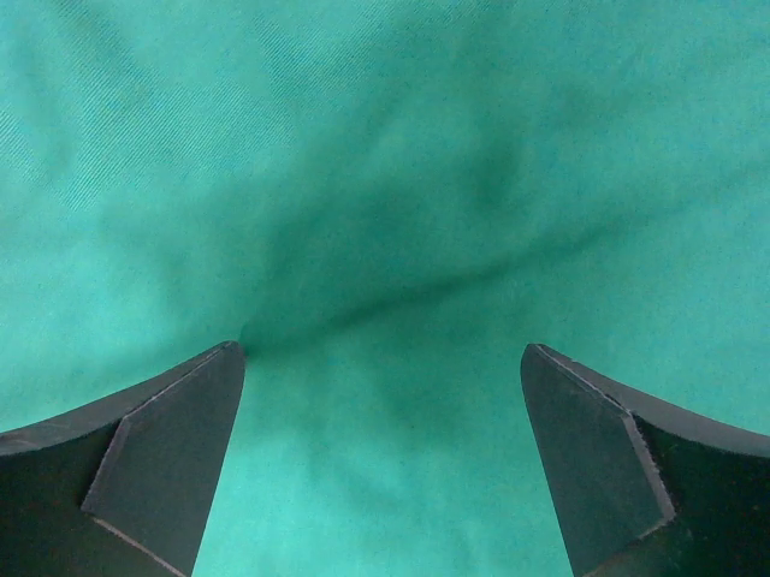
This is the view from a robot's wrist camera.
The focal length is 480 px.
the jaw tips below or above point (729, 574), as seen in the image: above
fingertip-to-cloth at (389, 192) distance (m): 0.048
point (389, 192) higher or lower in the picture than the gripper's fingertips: higher
